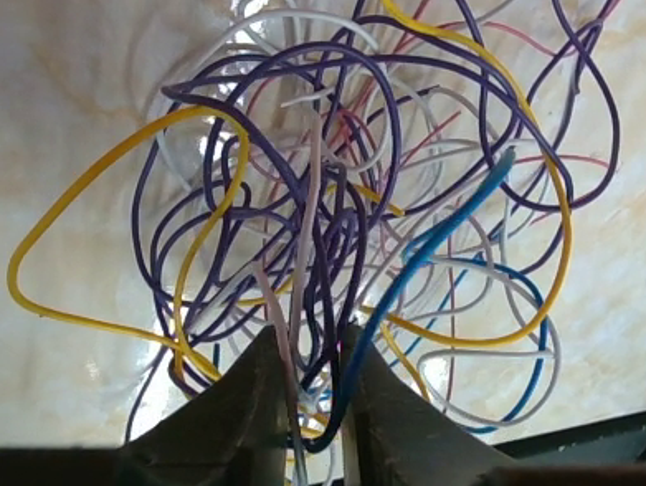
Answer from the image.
The point at [71, 417] and the point at [37, 263] differ in depth, and the closer of them is the point at [37, 263].
Looking through the camera, the point at [372, 33] is about 0.191 meters away.
Of the point at [47, 95] and the point at [585, 422], the more remote from the camera is the point at [585, 422].
Between the point at [372, 61] and the point at [491, 45], the one more in the foreground is the point at [372, 61].
Measured in 3D, the distance from the point at [37, 263] to the point at [372, 33] is 0.119 meters.
As the crow flies, the point at [491, 45] to the point at [47, 95] is 0.140 meters.
The distance separating the point at [585, 422] and the point at [71, 417] is roughly 0.363 meters.
